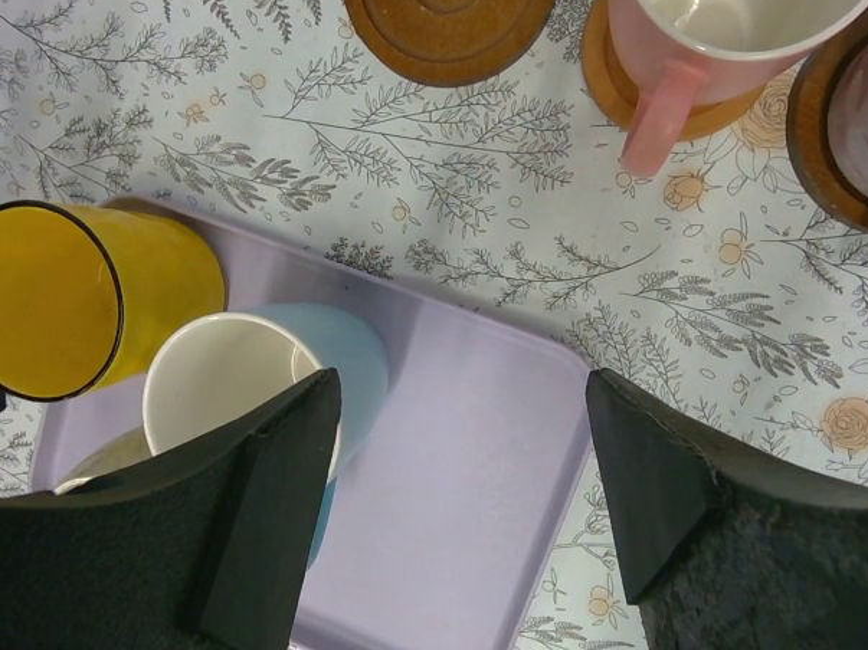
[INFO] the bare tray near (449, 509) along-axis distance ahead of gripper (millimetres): 35
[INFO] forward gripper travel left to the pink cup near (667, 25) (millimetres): 97
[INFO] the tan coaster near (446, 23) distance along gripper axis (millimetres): 207
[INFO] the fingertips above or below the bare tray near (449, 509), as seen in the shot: above
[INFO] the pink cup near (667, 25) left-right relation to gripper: right
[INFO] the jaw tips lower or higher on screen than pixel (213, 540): higher
